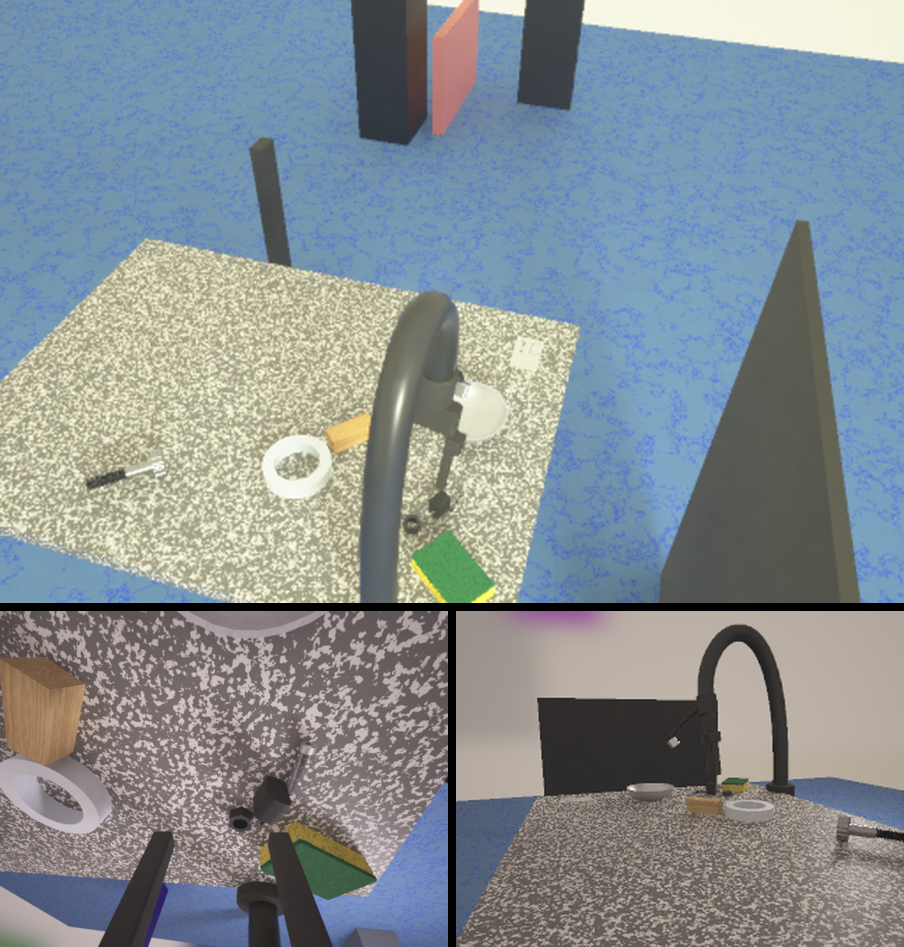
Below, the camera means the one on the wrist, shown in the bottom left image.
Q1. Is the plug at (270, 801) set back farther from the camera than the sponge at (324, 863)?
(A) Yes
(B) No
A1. B

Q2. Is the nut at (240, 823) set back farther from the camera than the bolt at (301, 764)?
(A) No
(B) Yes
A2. B

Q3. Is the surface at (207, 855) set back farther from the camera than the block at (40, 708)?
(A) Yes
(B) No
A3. A

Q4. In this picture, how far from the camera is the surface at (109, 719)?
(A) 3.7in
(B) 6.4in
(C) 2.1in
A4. B

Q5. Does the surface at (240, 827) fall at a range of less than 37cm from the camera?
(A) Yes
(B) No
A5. A

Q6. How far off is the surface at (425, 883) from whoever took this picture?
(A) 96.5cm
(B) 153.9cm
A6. B

